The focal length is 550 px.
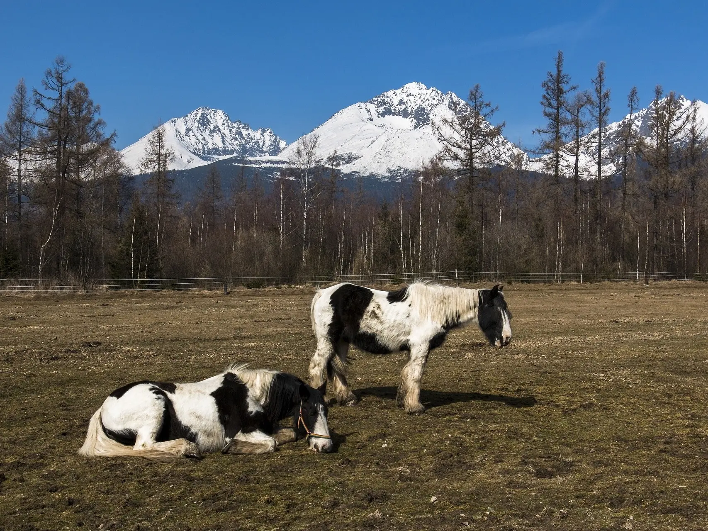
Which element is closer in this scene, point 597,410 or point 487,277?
point 597,410

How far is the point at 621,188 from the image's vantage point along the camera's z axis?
159 ft

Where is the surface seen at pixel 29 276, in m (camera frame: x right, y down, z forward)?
(-21.24, 0.72, 36.12)

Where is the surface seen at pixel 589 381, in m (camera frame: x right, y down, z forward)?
(4.02, 1.98, 9.41)

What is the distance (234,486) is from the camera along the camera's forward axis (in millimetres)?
4961

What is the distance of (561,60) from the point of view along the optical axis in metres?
42.7

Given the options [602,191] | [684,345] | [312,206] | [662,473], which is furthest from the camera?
[602,191]

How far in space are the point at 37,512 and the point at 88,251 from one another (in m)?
39.8

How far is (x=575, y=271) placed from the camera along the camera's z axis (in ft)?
146

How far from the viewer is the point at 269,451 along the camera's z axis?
5.90m

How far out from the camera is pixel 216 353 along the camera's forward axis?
12.6 m

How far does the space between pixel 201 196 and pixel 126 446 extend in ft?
247

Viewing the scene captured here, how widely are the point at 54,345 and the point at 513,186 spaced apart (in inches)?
2221

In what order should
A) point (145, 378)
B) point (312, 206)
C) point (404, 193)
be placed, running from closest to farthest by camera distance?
1. point (145, 378)
2. point (312, 206)
3. point (404, 193)

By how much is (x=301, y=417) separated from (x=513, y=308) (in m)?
19.5

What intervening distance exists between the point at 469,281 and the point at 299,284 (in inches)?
468

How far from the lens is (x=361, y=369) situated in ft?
36.6

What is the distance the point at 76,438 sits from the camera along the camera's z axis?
6395mm

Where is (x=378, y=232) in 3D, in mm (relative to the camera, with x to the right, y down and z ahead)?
(2206, -2972, 49781)

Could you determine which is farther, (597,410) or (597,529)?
(597,410)

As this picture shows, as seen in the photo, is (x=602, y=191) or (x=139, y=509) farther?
(x=602, y=191)

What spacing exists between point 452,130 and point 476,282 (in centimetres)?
1310

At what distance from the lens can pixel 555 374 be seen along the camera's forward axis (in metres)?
10.1
